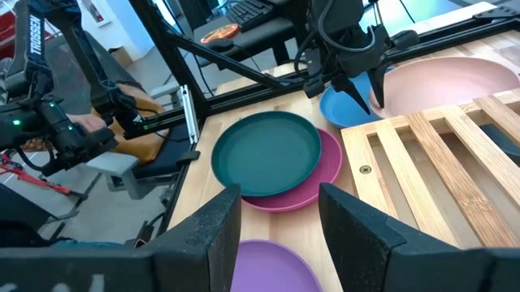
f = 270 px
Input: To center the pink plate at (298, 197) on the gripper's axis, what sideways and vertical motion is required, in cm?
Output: The sideways and vertical offset from the gripper's axis to the pink plate at (298, 197) is 5.3 cm right and 16.0 cm down.
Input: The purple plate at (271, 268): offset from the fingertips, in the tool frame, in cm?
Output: The gripper should go 0.8 cm right, 21.4 cm down and 17.1 cm forward.
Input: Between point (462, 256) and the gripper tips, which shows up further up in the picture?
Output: In the picture, the gripper tips appear further up.
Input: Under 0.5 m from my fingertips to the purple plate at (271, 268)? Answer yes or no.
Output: Yes
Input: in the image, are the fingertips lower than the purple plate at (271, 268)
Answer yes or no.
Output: No.
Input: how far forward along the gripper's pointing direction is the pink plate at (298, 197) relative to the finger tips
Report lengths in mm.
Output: Roughly 261 mm ahead of the tips.
